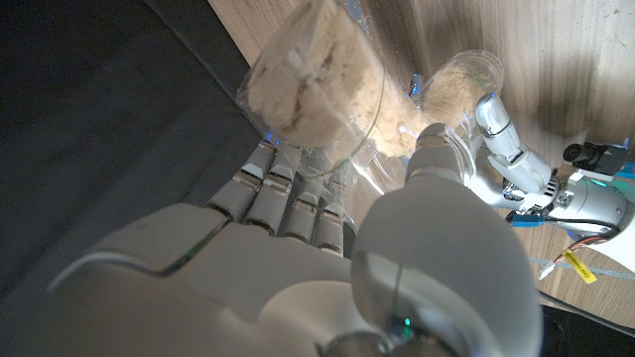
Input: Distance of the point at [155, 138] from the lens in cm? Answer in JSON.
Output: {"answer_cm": 37.3}
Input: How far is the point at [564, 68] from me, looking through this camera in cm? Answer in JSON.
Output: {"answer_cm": 25.2}
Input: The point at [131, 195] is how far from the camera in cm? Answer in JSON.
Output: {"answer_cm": 35.1}
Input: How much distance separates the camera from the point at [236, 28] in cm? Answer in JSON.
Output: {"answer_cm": 43.7}
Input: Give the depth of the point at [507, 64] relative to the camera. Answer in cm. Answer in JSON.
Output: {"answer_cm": 27.3}
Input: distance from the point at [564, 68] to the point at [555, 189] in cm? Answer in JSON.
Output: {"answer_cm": 16.8}
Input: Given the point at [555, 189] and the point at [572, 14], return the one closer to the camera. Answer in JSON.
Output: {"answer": "point at [555, 189]"}
